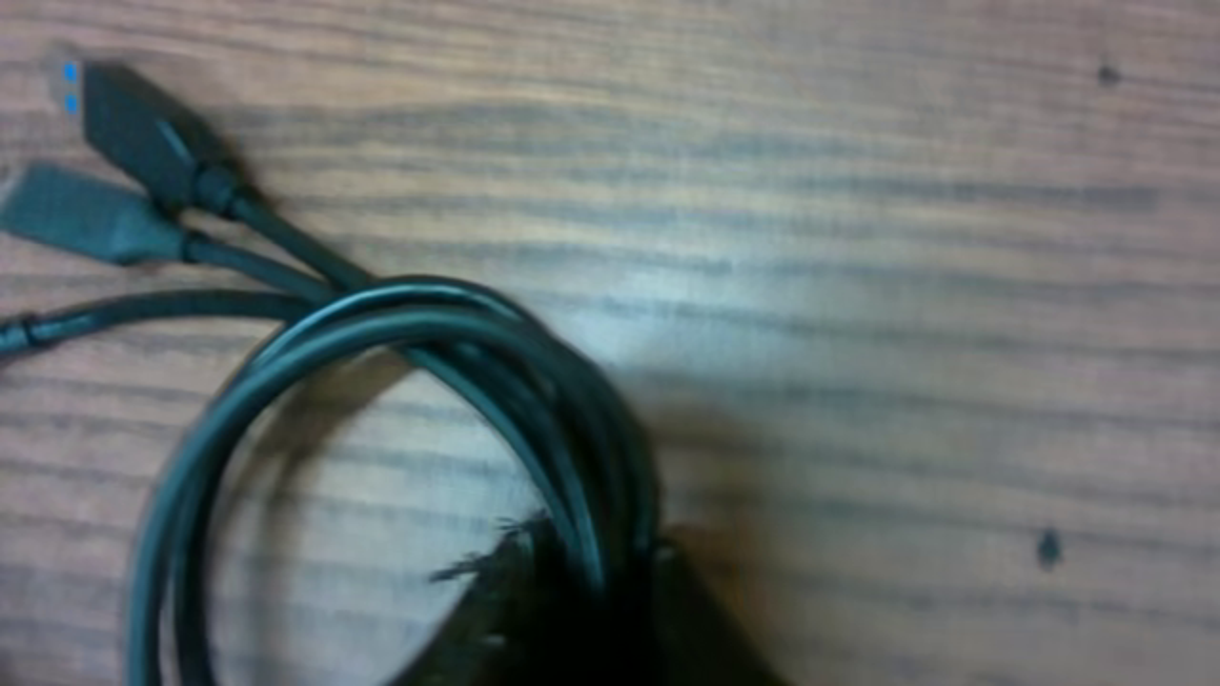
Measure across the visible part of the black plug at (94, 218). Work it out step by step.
Actual span ≈ 1.5 cm
Opposite edges: (84, 254), (106, 181)
Apparent span = √((106 - 84)² + (254 - 181)²) = 76 px
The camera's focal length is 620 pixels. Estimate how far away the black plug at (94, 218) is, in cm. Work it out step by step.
Distance = focal length × actual span / apparent span = 620 × 1.5 / 76 = 12.2 cm
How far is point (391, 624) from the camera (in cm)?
10.1
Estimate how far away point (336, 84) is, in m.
0.118
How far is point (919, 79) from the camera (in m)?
0.109
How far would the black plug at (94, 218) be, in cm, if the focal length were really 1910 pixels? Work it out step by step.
Distance = focal length × actual span / apparent span = 1910 × 1.5 / 76 = 37.7 cm
